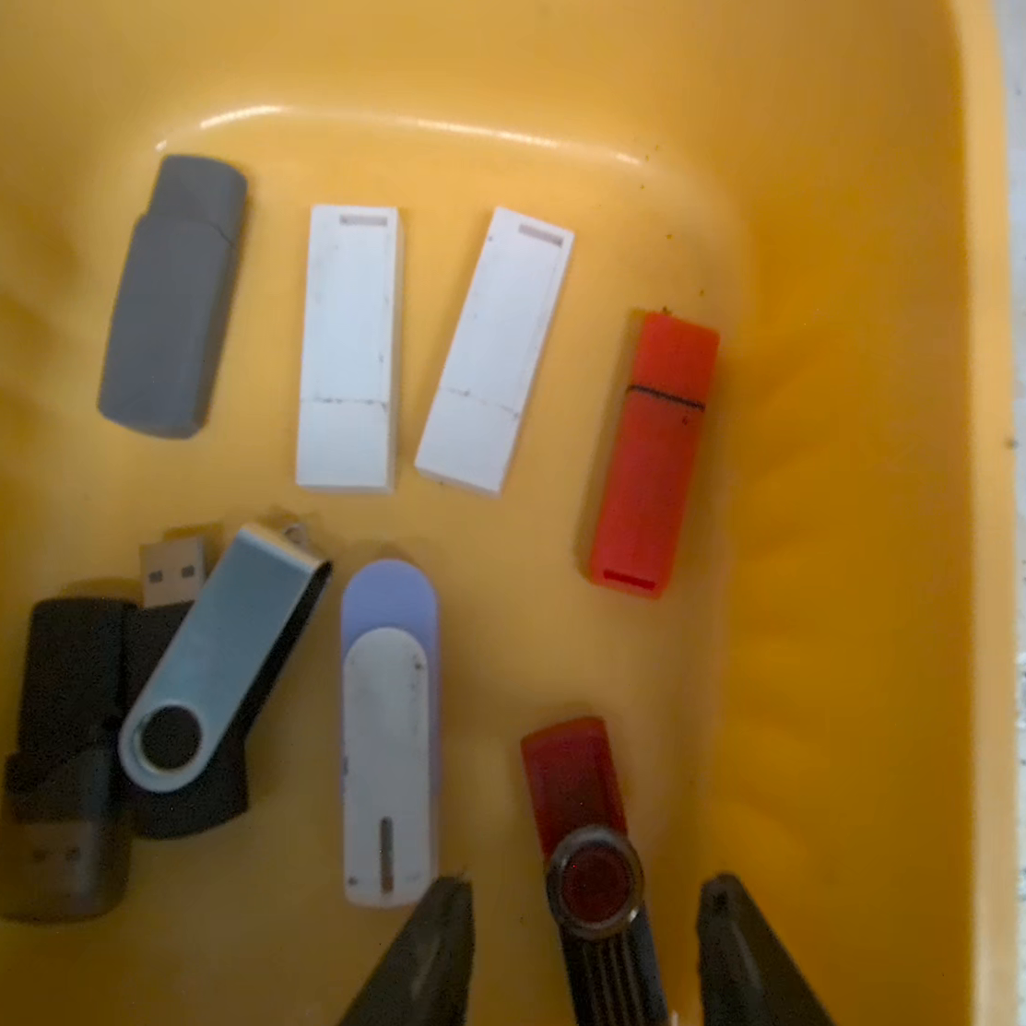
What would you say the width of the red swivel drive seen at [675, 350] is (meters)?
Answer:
Around 0.017 metres
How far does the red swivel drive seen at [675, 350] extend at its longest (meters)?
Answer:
Around 0.056 metres
